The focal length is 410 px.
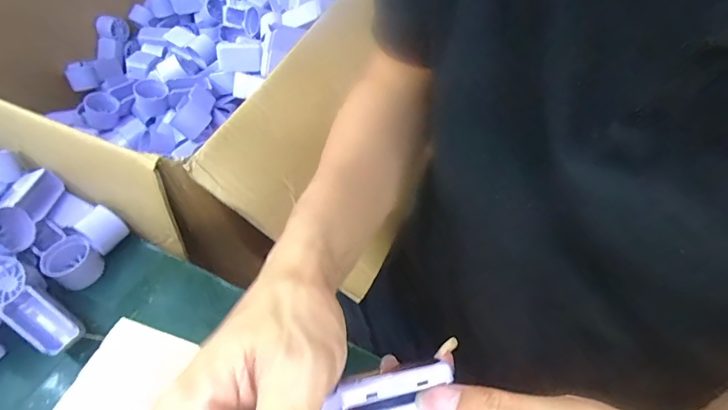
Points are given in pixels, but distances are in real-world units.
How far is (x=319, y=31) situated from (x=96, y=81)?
484 millimetres

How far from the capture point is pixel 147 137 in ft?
1.68

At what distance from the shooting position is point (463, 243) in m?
0.36

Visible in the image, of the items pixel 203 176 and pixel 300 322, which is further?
pixel 203 176

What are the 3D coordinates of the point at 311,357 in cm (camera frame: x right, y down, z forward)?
(-2.0, 5.9, 15.7)

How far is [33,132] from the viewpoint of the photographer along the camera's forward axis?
1.233 feet

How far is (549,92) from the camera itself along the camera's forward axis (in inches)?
9.13

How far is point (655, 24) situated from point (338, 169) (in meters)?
0.19

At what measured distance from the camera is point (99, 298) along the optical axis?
0.38 m

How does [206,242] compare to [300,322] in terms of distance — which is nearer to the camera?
[300,322]

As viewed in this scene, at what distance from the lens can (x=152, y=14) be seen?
30.64 inches

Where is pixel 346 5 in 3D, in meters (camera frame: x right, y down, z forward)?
(-0.020, -0.229, 0.466)

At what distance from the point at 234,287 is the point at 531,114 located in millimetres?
290

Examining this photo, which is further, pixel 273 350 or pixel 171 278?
pixel 171 278

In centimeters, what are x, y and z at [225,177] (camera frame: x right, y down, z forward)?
(-11.7, -2.3, 34.4)

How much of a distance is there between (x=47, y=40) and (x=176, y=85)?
595 mm

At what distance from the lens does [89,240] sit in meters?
0.39

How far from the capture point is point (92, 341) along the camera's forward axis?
35.0 centimetres

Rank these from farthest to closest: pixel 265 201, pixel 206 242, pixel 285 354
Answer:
pixel 206 242 → pixel 265 201 → pixel 285 354

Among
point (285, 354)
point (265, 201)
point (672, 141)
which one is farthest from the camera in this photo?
point (265, 201)

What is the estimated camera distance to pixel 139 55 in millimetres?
615

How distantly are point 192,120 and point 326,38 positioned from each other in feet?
0.59

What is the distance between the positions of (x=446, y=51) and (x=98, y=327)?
0.36 m
